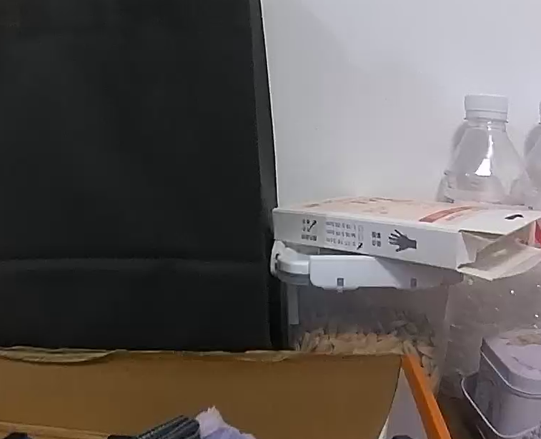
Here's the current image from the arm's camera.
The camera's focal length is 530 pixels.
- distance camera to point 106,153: 30.0 cm.
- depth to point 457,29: 37.7 cm.
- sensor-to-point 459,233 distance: 25.6 cm.
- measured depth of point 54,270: 31.4 cm.
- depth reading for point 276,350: 30.9 cm.
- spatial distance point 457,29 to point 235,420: 32.7 cm.
